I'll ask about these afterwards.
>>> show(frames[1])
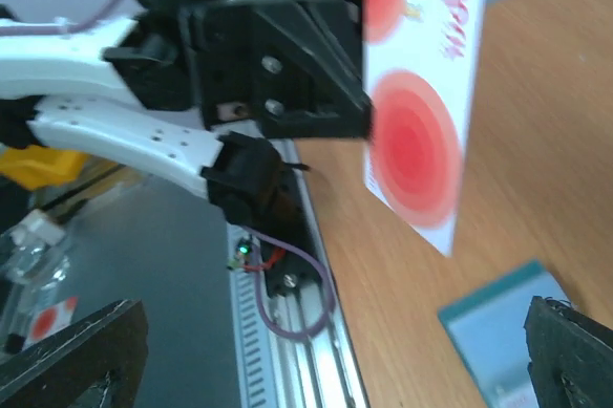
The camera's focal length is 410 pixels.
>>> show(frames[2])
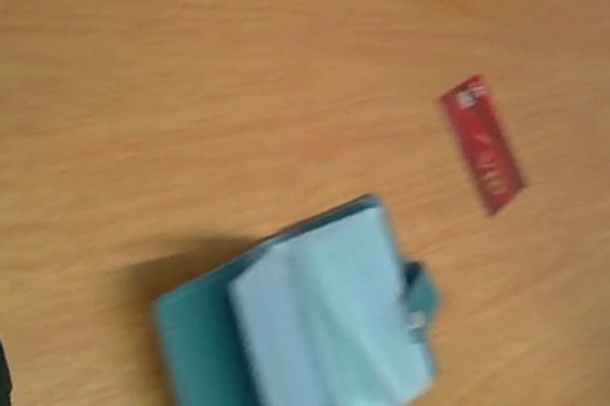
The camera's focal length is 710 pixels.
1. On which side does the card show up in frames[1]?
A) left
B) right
B
